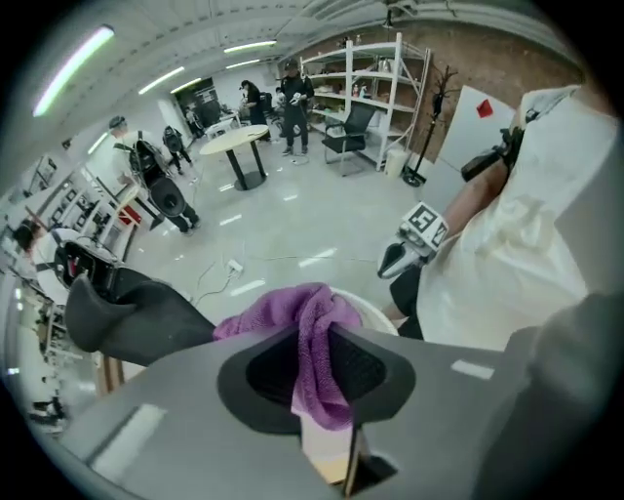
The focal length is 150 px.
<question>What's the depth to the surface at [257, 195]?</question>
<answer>Approx. 196.9cm</answer>
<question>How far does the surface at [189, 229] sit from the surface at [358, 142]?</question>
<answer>Approx. 272.5cm</answer>
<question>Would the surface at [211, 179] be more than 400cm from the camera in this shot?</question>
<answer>No</answer>
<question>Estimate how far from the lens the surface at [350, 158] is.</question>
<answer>Approx. 238.7cm</answer>
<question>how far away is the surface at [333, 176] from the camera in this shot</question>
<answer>Approx. 209.5cm</answer>
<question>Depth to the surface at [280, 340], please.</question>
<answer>Approx. 7.7cm</answer>
